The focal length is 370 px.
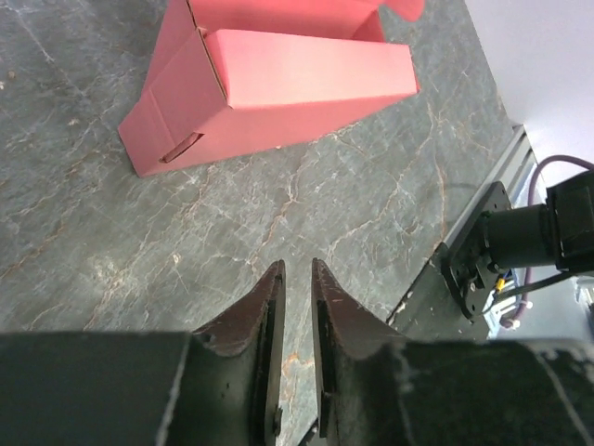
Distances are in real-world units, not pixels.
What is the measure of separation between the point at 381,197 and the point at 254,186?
0.124m

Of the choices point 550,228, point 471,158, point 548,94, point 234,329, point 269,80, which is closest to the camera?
point 234,329

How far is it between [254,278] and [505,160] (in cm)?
45.4

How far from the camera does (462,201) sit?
1.292 feet

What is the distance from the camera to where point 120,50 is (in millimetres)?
173

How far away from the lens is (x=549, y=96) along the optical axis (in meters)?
0.555

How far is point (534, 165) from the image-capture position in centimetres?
59.3

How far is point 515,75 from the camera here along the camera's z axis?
557 mm

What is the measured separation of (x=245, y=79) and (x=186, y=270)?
100mm

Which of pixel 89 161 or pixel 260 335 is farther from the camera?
pixel 89 161

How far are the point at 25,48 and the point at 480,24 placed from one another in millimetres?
592

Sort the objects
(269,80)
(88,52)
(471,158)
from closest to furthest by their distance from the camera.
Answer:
(269,80) → (88,52) → (471,158)

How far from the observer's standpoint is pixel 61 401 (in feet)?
0.101

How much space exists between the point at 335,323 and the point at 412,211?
0.261m

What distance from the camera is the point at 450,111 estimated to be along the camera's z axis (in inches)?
16.40

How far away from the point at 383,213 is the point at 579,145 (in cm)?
47.5

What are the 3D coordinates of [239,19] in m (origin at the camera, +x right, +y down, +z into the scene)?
(-0.026, -0.084, 0.148)

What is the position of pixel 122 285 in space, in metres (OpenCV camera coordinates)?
(-0.078, 0.027, 0.156)

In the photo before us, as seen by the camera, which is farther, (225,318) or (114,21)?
(114,21)

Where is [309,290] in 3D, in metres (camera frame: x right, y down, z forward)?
(0.004, 0.041, 0.226)

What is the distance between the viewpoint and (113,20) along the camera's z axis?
17.3 cm

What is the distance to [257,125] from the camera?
0.471 feet

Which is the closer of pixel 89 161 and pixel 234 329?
pixel 234 329
